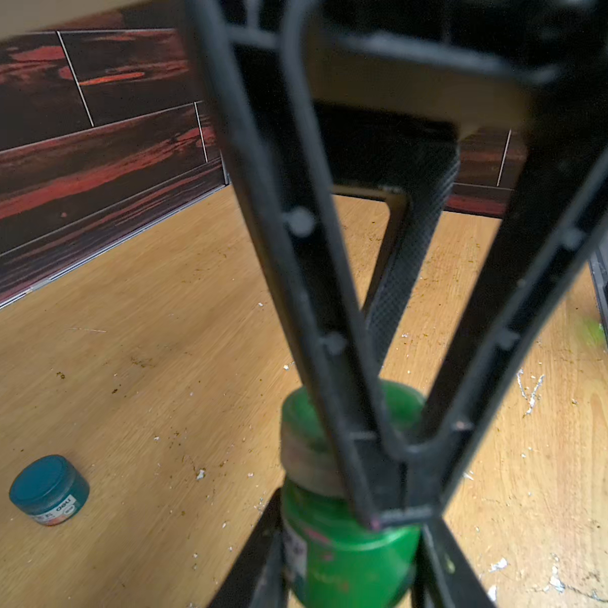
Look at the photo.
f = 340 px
Prompt: i wonder if the small blue-lidded jar at (49, 488) is wider than 10 centimetres
Response: No

Prompt: Which one's nearer, the small green plastic paint jar at (349, 564) or the small blue-lidded jar at (49, 488)?
Response: The small green plastic paint jar

Prompt: how far away is the small blue-lidded jar at (49, 488) from the small green plastic paint jar at (349, 564)
Round it. Say it as you would aloud.
Response: Twenty-six centimetres

